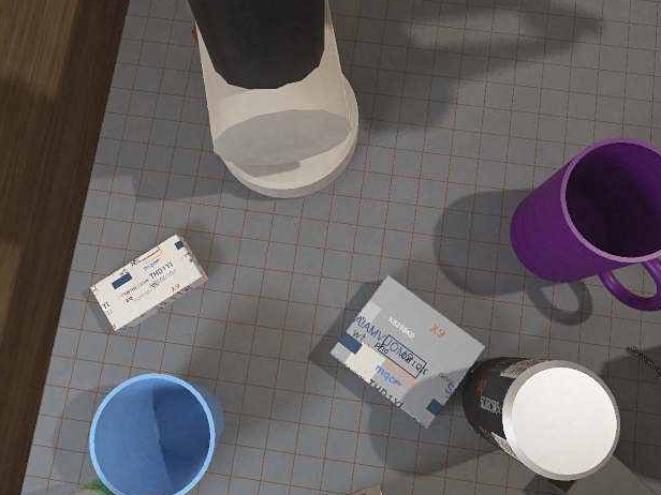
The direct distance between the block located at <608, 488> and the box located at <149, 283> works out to 362 millimeters.
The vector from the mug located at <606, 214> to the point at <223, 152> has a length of 302 millimeters.
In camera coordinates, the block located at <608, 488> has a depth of 391 millimeters.
